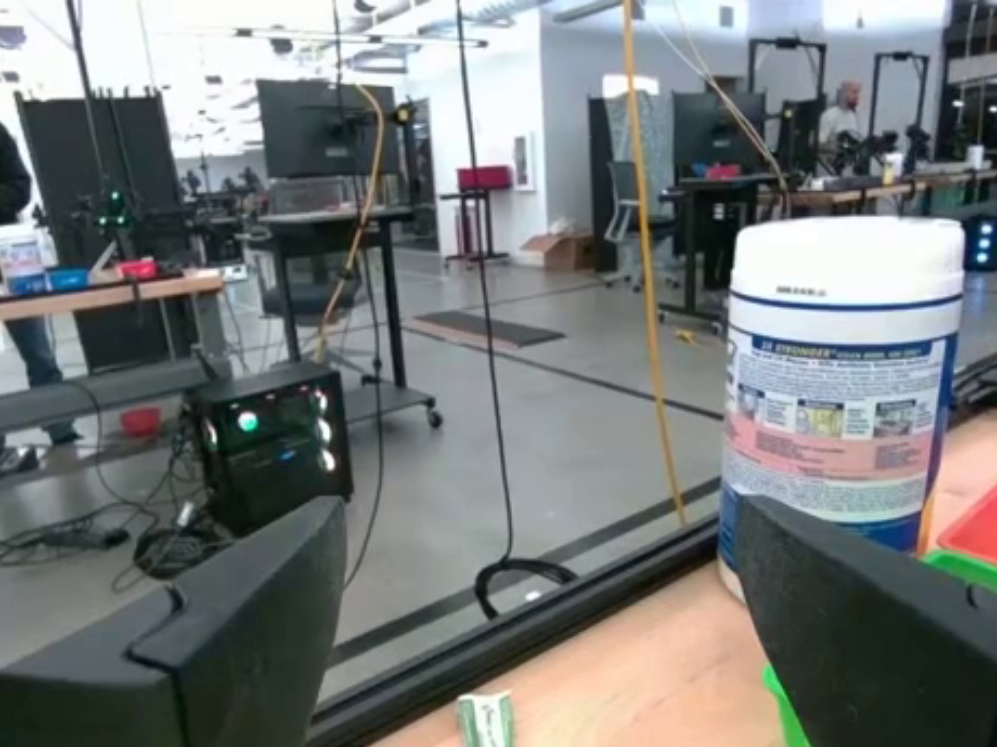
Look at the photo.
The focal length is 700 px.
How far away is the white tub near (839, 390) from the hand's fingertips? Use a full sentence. From the end effector fingertips to the white tub it is 25.8cm.
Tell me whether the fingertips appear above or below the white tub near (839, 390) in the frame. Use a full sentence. In the frame, the fingertips are below the white tub near (839, 390).
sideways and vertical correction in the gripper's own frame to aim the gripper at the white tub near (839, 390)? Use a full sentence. The in-plane displacement from the gripper axis to the white tub near (839, 390) amounts to 15.5cm right and 4.9cm down.
